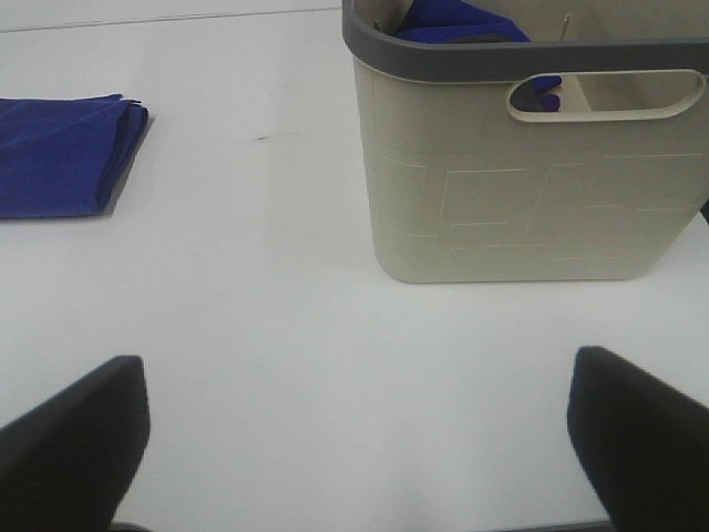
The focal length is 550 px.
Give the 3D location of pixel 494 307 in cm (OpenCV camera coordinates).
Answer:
(10.4, 4.5, 41.3)

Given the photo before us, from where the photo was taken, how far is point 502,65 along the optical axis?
0.254 metres

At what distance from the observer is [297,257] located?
17.64 inches

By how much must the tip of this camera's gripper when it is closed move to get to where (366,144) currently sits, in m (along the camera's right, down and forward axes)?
(0.007, -0.092, 0.206)

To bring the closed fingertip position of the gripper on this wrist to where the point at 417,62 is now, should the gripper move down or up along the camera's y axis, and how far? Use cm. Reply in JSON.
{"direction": "up", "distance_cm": 11.6}

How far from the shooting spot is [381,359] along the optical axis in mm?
388

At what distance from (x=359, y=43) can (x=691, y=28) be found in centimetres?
26.6

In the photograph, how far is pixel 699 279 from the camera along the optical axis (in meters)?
0.425

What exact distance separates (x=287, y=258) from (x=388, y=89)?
0.206m

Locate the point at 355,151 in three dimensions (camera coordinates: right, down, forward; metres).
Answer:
(0.000, -0.091, 0.527)

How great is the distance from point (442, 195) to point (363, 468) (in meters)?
0.173

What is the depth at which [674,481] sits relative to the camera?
87 millimetres

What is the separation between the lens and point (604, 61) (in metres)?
0.253

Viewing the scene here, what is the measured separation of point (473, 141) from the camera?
295 mm

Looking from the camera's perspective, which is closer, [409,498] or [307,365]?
[409,498]

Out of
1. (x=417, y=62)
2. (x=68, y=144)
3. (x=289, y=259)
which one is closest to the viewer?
(x=417, y=62)

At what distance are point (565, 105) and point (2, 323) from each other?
52.5 cm

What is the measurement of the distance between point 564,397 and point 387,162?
196 millimetres

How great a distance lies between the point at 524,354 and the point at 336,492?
15.8cm

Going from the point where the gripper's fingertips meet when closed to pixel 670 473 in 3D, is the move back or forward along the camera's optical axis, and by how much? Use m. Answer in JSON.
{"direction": "back", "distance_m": 0.033}

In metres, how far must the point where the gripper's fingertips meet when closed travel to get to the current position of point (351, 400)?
0.259

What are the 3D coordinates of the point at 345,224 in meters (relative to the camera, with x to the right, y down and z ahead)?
(-0.008, -0.019, 0.470)

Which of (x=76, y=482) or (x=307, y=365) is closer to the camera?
(x=76, y=482)

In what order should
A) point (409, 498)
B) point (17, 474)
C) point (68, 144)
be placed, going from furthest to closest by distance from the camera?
point (68, 144) → point (409, 498) → point (17, 474)

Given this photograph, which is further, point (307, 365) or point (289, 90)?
point (289, 90)

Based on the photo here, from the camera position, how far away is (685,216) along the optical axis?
35.3 cm

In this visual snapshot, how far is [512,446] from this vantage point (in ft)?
1.143
